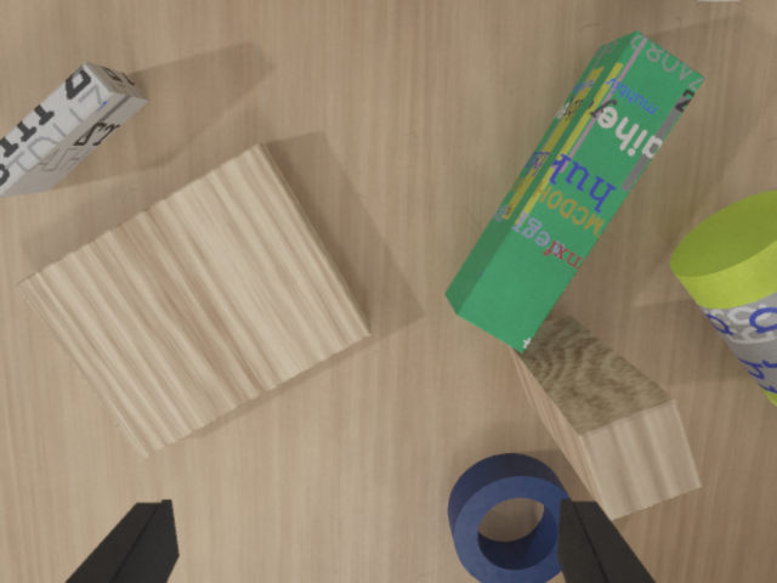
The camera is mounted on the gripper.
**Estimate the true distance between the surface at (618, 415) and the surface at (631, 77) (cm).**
10.6

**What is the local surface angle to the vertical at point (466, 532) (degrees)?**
90

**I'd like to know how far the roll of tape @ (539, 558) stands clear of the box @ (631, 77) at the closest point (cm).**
5.4

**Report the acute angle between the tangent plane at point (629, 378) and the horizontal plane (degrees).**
90

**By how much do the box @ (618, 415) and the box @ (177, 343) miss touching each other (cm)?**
5.4

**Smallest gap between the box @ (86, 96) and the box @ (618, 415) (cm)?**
16.1

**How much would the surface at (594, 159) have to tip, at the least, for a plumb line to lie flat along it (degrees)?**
90

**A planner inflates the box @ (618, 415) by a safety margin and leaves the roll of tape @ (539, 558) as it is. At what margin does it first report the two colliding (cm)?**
2.4

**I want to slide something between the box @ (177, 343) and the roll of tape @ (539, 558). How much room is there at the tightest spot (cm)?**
7.4

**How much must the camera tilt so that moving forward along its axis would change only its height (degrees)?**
13

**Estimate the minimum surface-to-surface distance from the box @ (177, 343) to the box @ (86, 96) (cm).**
2.3

